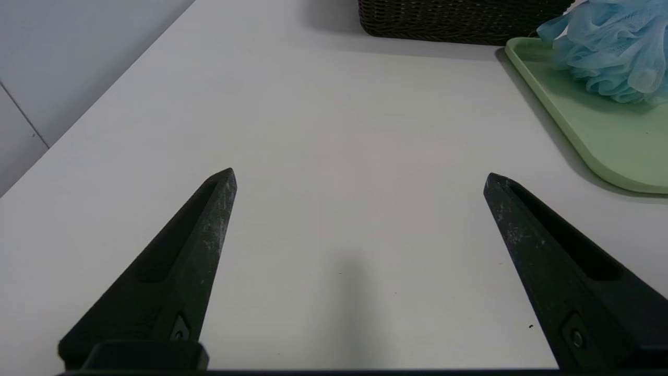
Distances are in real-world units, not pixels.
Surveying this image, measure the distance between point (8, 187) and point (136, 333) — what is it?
274 mm

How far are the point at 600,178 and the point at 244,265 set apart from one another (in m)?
0.277

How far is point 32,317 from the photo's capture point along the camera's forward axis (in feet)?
0.558

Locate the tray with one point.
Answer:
[600, 136]

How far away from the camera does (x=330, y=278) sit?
7.59 inches

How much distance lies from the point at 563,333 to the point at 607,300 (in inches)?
0.66

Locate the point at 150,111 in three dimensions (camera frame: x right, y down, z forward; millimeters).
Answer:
(-165, -71, 299)

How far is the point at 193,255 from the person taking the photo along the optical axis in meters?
0.084

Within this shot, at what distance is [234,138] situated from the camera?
10.97 inches

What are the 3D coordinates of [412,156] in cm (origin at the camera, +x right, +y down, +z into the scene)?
(6.3, -2.7, 27.3)

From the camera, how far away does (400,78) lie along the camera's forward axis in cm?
36.2

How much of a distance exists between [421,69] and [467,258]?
0.249 meters

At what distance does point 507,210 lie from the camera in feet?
0.355

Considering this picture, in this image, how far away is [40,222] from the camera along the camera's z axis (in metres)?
0.211

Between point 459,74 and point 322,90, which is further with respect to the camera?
point 459,74

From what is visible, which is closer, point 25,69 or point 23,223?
point 23,223

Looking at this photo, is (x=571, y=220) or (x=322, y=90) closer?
(x=571, y=220)

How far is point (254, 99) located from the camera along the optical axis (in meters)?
0.321
